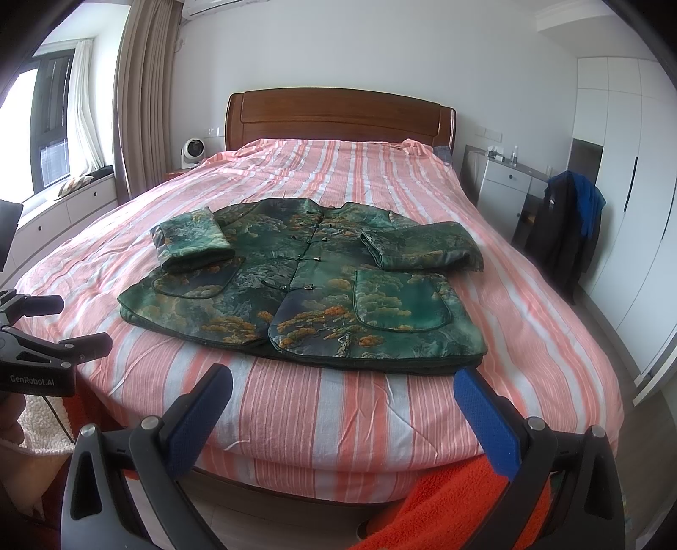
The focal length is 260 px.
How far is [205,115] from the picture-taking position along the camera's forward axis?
1787mm

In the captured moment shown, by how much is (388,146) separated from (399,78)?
2.213 feet

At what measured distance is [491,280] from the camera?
1.691 ft

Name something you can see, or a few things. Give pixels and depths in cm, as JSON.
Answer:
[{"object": "white fan", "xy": [193, 152], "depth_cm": 180.5}, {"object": "white cabinet", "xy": [506, 191], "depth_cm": 156.6}, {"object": "green patterned padded jacket", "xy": [305, 292], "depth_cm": 37.9}, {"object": "pink striped bed", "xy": [296, 402], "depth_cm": 26.7}, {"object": "wooden headboard", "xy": [339, 119], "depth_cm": 166.9}]

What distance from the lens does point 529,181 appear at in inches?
58.60

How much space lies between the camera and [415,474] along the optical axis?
0.250 meters

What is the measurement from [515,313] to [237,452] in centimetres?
50.7

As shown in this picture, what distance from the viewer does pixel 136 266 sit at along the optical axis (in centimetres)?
43.3

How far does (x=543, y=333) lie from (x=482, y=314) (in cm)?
14.2

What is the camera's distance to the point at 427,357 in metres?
0.291

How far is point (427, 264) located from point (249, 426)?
0.397 m

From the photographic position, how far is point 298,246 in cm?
51.0

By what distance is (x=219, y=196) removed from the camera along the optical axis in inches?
32.70

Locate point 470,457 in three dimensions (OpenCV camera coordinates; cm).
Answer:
(15.2, 19.3, 22.9)

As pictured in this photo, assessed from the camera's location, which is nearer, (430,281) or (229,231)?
(430,281)

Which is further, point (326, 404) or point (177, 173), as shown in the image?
point (177, 173)

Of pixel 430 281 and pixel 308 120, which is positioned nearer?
pixel 430 281

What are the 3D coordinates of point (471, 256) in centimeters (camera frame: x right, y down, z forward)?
(26.8, -6.8, 47.7)
